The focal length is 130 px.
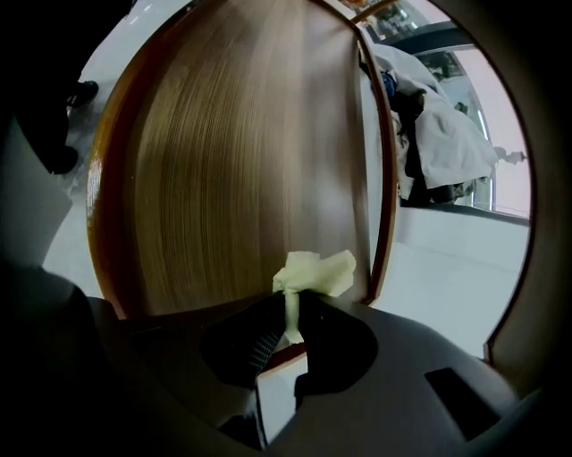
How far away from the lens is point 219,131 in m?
0.07

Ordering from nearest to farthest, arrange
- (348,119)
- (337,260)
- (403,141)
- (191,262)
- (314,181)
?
(191,262) < (337,260) < (314,181) < (348,119) < (403,141)

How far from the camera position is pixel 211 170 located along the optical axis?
7.5 centimetres

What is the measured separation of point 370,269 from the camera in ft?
0.72

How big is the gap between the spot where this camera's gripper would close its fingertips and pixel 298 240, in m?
0.05

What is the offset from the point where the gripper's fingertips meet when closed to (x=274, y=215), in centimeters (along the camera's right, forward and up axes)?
(-0.7, 0.3, 6.3)

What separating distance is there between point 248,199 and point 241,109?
7.2 centimetres

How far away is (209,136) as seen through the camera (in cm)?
7.0

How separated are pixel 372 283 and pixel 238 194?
243mm

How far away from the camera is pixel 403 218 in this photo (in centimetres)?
29.3

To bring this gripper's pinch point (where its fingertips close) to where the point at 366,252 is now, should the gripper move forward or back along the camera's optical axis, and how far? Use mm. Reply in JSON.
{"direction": "forward", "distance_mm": 109}

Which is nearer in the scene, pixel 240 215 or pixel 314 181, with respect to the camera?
pixel 240 215

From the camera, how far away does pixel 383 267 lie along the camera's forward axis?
192 millimetres

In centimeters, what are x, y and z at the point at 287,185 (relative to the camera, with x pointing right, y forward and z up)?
(-0.3, 11.4, 3.7)

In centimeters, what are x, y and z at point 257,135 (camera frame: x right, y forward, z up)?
(-2.6, 9.2, 7.2)

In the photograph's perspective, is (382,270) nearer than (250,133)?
No

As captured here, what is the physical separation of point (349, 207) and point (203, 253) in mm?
177

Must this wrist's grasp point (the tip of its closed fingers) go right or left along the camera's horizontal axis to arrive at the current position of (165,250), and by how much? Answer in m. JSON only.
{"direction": "left", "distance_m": 0.067}

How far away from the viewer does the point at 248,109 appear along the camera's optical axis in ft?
0.27

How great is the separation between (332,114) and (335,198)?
11.6 centimetres

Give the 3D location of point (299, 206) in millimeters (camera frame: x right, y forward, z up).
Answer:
(8, 125, 20)

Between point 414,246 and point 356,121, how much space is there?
323 mm

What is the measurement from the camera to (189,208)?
0.229ft

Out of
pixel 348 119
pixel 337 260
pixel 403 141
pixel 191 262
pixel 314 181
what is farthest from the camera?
pixel 403 141

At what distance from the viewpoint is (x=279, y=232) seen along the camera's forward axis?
11.4 centimetres

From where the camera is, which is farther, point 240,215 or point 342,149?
point 342,149
